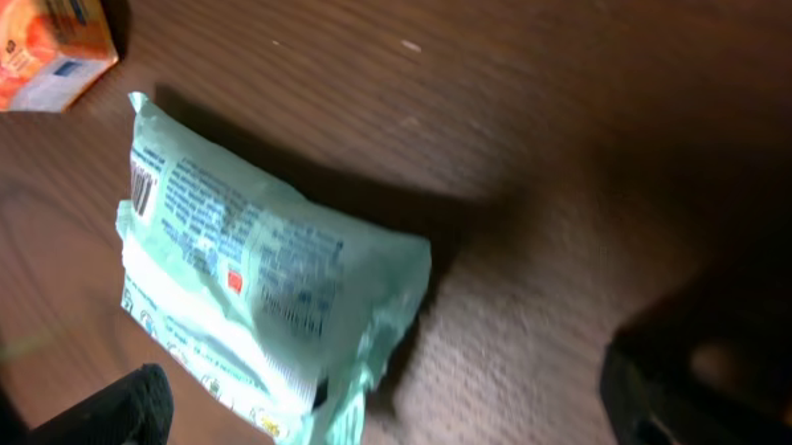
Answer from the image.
The picture puts the packet at [274, 290] at a depth of 11 centimetres.
Getting the TCP in line with the small orange box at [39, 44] takes 11 centimetres to the left and 7 centimetres up.
Aligning the TCP with the packet at [274, 290] requires a shift to the left.
Looking down the gripper's axis, the fingertips are behind the small orange box by 8 centimetres.
